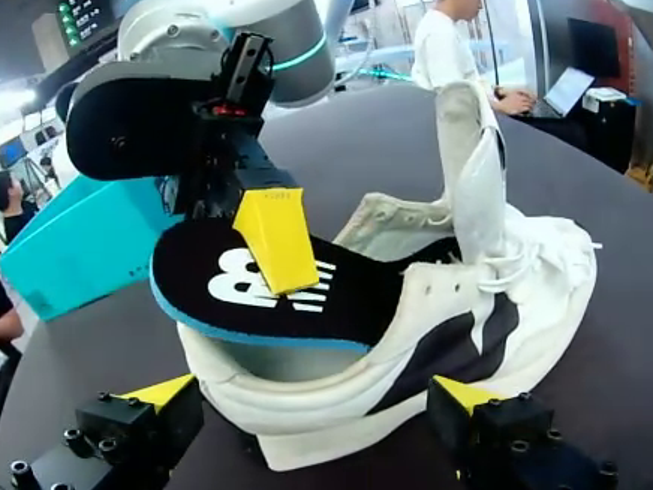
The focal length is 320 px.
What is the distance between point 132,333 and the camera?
299 millimetres

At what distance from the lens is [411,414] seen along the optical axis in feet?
0.53

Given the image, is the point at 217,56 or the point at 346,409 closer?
the point at 346,409

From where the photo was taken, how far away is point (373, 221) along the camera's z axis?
164 mm

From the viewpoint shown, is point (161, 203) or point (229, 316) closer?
point (229, 316)

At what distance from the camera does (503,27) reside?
5.259ft

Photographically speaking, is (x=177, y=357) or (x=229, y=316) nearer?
(x=229, y=316)

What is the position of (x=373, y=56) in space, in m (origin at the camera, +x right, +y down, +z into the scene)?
(0.332, -1.303, 1.894)

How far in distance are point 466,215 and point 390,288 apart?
4.9cm

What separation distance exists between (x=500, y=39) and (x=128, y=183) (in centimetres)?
259.9

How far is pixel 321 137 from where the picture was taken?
25.34 inches

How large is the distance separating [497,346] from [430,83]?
1.12 meters

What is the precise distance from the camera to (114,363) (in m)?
0.27

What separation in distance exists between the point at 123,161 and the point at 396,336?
0.16m

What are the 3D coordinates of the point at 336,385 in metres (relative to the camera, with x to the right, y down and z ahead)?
(0.004, 0.053, 0.112)

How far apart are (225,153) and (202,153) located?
0.78 inches

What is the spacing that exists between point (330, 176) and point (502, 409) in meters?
0.44

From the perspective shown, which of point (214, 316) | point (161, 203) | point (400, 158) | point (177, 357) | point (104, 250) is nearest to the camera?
point (214, 316)

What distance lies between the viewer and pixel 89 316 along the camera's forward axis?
0.35 metres

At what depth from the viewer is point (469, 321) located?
0.443ft

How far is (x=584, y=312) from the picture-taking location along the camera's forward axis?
0.19 meters

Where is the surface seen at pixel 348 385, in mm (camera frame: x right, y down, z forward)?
(9, 53, 112)

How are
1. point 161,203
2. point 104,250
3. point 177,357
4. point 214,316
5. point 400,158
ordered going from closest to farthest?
point 214,316
point 177,357
point 104,250
point 161,203
point 400,158
